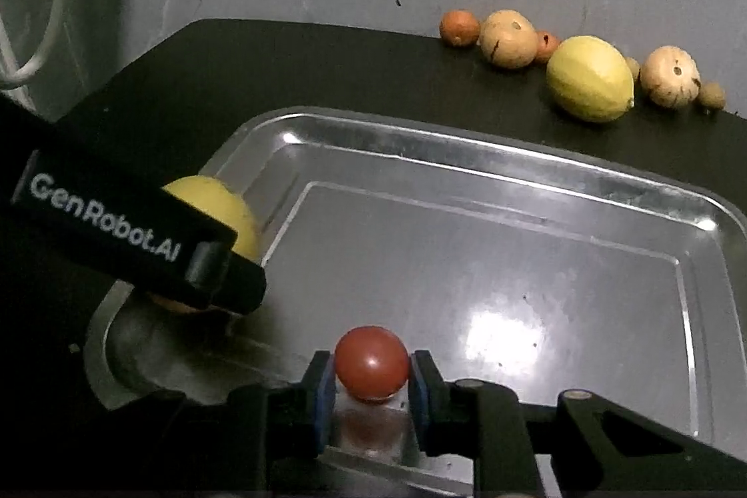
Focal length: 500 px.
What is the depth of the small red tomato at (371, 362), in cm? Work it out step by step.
Real span: about 2.4 cm
Edge pixels: (371, 326), (371, 401)
Span in the image = 401 - 326 = 75 px
Distance = focal length * real span / span in the image = 500 * 2.4 / 75 = 16.0 cm
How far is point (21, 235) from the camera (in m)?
0.247
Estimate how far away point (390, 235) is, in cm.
24.6
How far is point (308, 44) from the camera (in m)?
0.388
